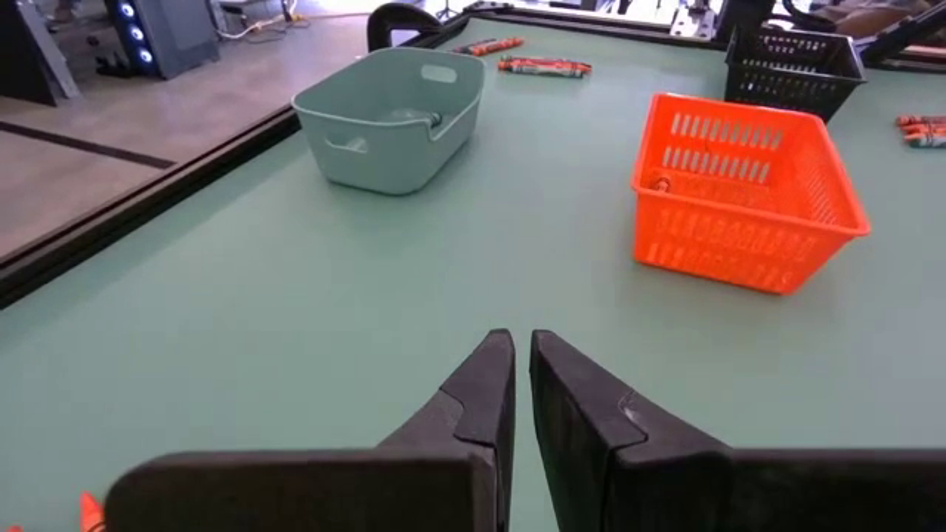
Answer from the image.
- Measure the gap from the fingertips to the orange tray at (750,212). Report lengths in cm.
- around 20.8 cm
